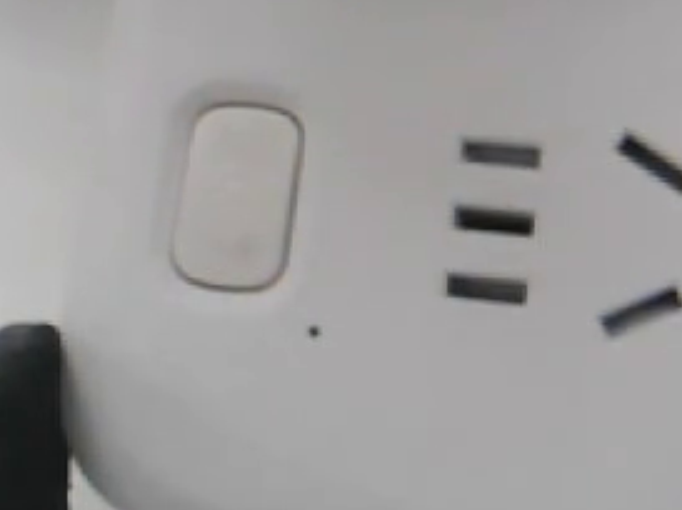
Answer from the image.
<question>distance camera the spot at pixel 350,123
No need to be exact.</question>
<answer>11 cm</answer>
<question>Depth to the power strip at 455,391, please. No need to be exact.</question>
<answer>11 cm</answer>
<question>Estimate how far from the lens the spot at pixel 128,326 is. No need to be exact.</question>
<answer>12 cm</answer>
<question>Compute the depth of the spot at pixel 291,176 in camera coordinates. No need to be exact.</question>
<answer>11 cm</answer>
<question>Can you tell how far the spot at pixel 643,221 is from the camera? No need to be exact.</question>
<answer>11 cm</answer>
